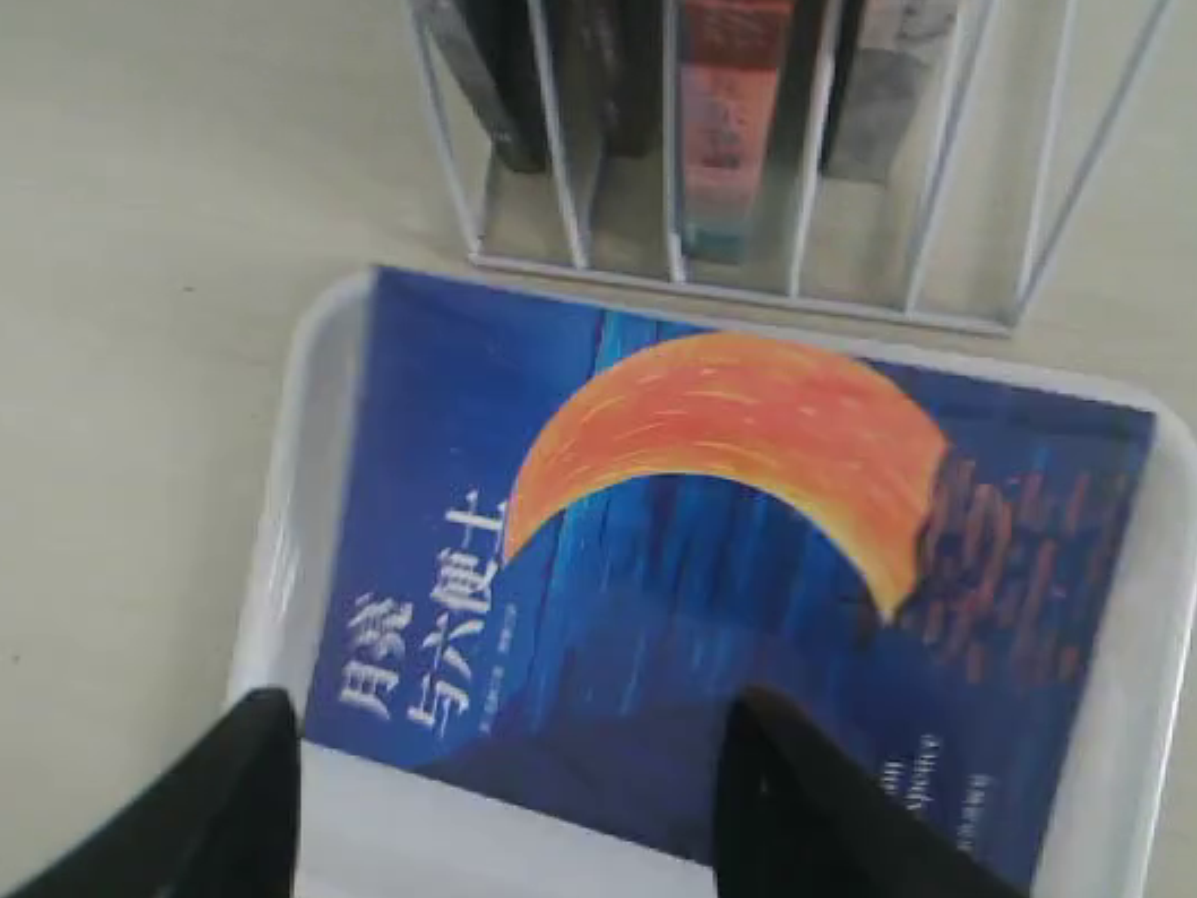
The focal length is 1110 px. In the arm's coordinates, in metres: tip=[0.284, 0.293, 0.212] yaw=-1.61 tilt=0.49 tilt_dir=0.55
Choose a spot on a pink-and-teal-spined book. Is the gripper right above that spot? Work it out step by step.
Pink-and-teal-spined book: at (732, 93)
Going straight down, the gripper lands at: (703, 617)
Error right in the image ≈ 0.015 m
Error up in the image ≈ 0.105 m
Image right, in the arm's axes = (cos(yaw), sin(yaw)) = (cos(-1.61), sin(-1.61)) = (-0.039, -0.999)
Image up, in the arm's axes = (-sin(yaw), cos(yaw)) = (0.999, -0.039)
Move = error right * image right + error up * image up = 0.015 * (-0.039, -0.999) + 0.105 * (0.999, -0.039) = (0.104, -0.019) m
New position = tip + move = (0.284, 0.293) + (0.104, -0.019) = (0.388, 0.274) m
Distance to move = sqrt(0.104^2 + (-0.019)^2) = 0.106 m
Lined up (within 0.02 m)? 0.106 >= 0.02, so no
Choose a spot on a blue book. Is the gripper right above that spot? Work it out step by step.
Blue book: at (704, 566)
Going straight down, the gripper lands at: (703, 617)
Error right in the image ≈ -0.001 m
Error up in the image ≈ 0.015 m
Image right, in the arm's axes = (cos(yaw), sin(yaw)) = (cos(-1.61), sin(-1.61)) = (-0.039, -0.999)
Image up, in the arm's axes = (-sin(yaw), cos(yaw)) = (0.999, -0.039)
Move = error right * image right + error up * image up = -0.001 * (-0.039, -0.999) + 0.015 * (0.999, -0.039) = (0.015, 0.000) m
New position = tip + move = (0.284, 0.293) + (0.015, 0.000) = (0.299, 0.293) m
Distance to move = sqrt(0.015^2 + 0.000^2) = 0.015 m
Lined up (within 0.02 m)? 0.015 < 0.02, so yes
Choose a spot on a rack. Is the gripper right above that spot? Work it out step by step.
Rack: at (750, 295)
Going straight down, the gripper lands at: (703, 617)
Error right in the image ≈ 0.010 m
Error up in the image ≈ 0.094 m
Image right, in the arm's axes = (cos(yaw), sin(yaw)) = (cos(-1.61), sin(-1.61)) = (-0.039, -0.999)
Image up, in the arm's axes = (-sin(yaw), cos(yaw)) = (0.999, -0.039)
Move = error right * image right + error up * image up = 0.010 * (-0.039, -0.999) + 0.094 * (0.999, -0.039) = (0.094, -0.014) m
New position = tip + move = (0.284, 0.293) + (0.094, -0.014) = (0.378, 0.279) m
Distance to move = sqrt(0.094^2 + (-0.014)^2) = 0.095 m
Lined up (within 0.02 m)? 0.095 >= 0.02, so no
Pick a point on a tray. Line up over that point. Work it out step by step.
Tray: at (458, 871)
Going straight down, the gripper lands at: (703, 617)
Error right in the image ≈ -0.073 m
Error up in the image ≈ -0.079 m
Image right, in the arm's axes = (cos(yaw), sin(yaw)) = (cos(-1.61), sin(-1.61)) = (-0.039, -0.999)
Image up, in the arm's axes = (-sin(yaw), cos(yaw)) = (0.999, -0.039)
Move = error right * image right + error up * image up = -0.073 * (-0.039, -0.999) + (-0.079) * (0.999, -0.039) = (-0.076, 0.076) m
New position = tip + move = (0.284, 0.293) + (-0.076, 0.076) = (0.208, 0.369) m
Distance to move = sqrt((-0.076)^2 + 0.076^2) = 0.107 m
Already lined up (within 0.02 m)? 0.107 >= 0.02, so no
